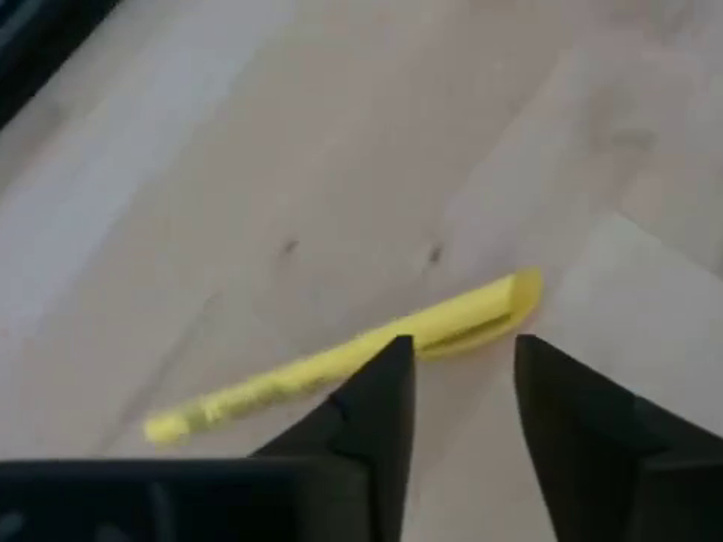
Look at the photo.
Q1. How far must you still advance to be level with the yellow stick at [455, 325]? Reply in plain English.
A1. The forward offset of the yellow stick from the gripper's fingertips along the gripper's axis is 46 millimetres.

